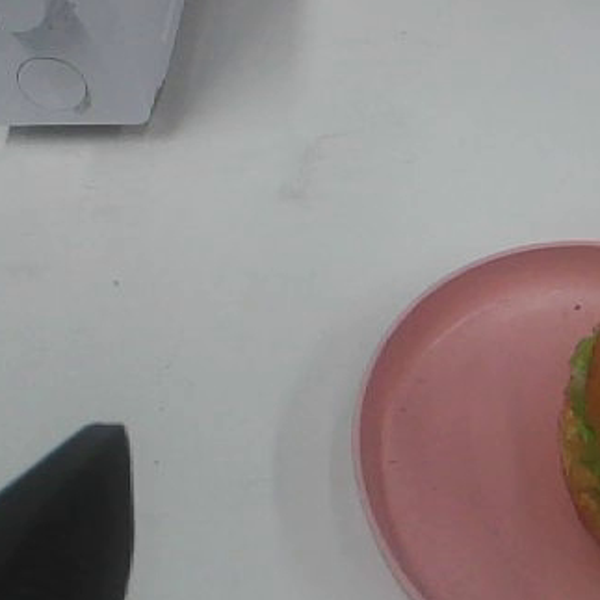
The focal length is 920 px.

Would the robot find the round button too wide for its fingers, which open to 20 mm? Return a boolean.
True
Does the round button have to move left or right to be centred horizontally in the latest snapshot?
Right.
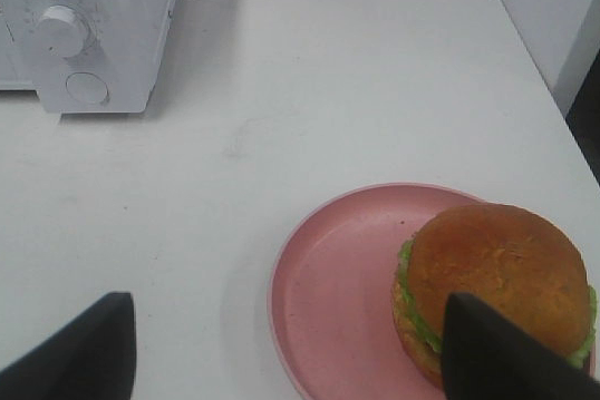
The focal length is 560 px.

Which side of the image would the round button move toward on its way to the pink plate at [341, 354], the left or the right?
Right.
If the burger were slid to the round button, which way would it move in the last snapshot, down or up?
Up.
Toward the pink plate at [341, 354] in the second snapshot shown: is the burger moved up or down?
Down.
